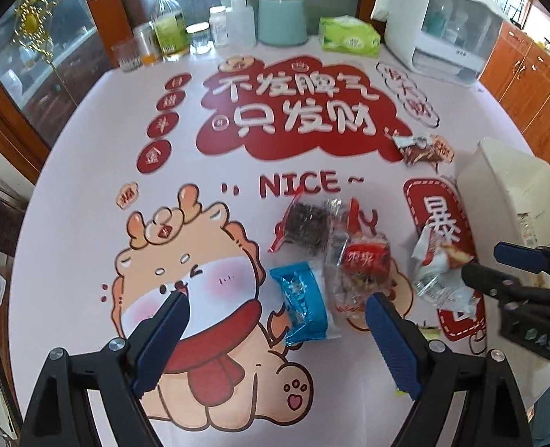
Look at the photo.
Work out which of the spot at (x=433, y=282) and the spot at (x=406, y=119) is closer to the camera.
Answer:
I'd say the spot at (x=433, y=282).
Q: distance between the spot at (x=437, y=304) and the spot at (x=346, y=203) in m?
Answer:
Straight line: 0.146 meters.
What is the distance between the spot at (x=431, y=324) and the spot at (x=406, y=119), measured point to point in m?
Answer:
Best guess: 0.303 meters.
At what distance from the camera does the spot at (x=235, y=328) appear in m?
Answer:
Its depth is about 0.204 meters.
